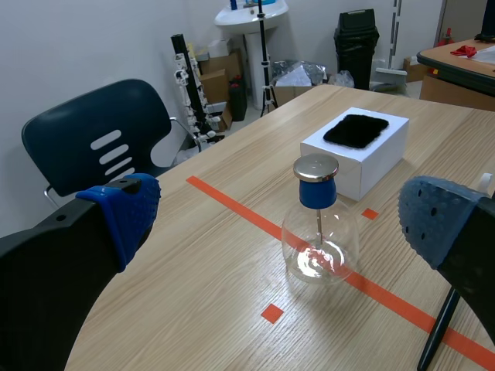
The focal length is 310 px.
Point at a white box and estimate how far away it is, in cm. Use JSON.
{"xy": [363, 166], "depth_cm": 45.5}
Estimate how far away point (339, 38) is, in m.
2.351
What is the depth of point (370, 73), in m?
2.479
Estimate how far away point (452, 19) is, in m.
2.388
